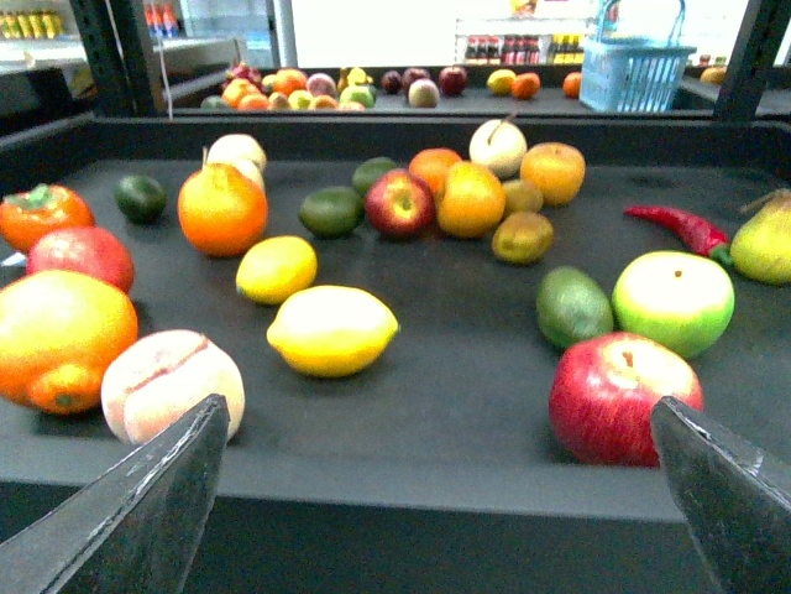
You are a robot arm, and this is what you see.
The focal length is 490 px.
Of the rounder yellow fruit at <274, 267> and the peach at <171, 385>, the fingers are closer to the peach.
Lining my fingers up with the green apple at <674, 301> takes a sideways move of 19.8 centimetres right.
The estimated depth of the avocado at <575, 306> from the camera is 38.6 centimetres.
The Euclidean distance from the gripper fingertips to the lemon at <331, 329> is 26.0 centimetres.
The forward distance from the fingertips along the gripper's axis to the red apple at <624, 396> is 11.9 centimetres.
